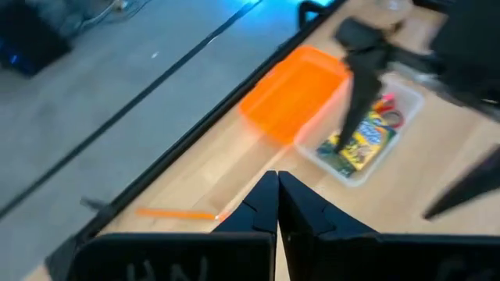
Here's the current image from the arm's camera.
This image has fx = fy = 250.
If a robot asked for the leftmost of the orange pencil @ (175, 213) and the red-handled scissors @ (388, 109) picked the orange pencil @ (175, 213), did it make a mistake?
no
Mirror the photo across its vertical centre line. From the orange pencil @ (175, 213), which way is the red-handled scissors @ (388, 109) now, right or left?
left
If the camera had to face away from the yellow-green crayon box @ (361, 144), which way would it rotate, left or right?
left
